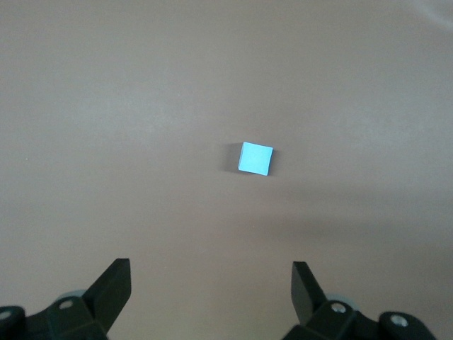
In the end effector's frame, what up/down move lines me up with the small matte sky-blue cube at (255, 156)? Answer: 6.1cm up
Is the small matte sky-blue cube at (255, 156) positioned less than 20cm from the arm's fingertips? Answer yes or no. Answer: no
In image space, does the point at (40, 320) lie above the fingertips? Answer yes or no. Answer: no
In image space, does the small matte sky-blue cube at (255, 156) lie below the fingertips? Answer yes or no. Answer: no
